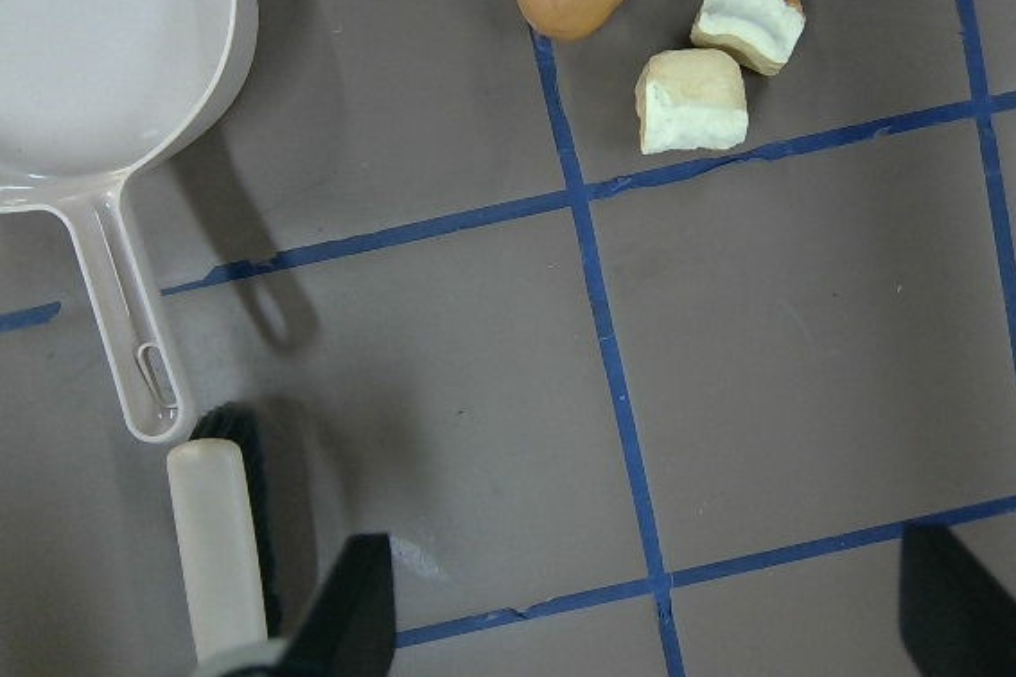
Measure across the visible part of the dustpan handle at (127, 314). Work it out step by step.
Actual size ~ 12.7 cm
Opposite edges: (88, 195), (170, 441)
Apparent size = sqrt((170 - 88)**2 + (441 - 195)**2) = 259 px
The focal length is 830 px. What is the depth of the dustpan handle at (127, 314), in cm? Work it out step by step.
Distance = focal length * actual size / apparent size = 830 * 12.7 / 259 = 40.7 cm
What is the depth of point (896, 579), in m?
0.504
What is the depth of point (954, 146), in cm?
47.7
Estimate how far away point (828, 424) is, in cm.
49.3
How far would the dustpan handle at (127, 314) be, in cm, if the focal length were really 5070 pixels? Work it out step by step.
Distance = focal length * actual size / apparent size = 5070 * 12.7 / 259 = 248.6 cm
